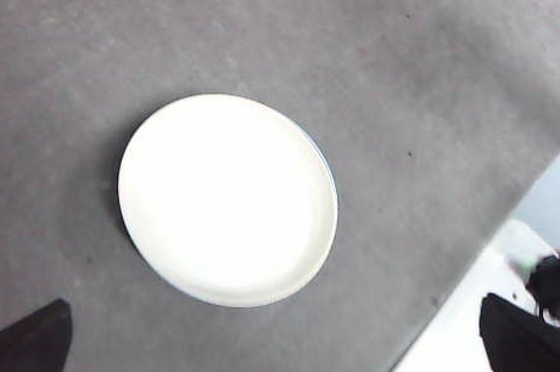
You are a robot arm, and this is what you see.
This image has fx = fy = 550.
<question>Is the round cream matte plate @ (x=227, y=191) positioned to the left or right of the gripper in this frame?</question>
<answer>Left.</answer>
<question>Along the approach vector, what's the offset from the TCP to the round cream matte plate @ (x=227, y=191)?</question>
<answer>15 inches.</answer>
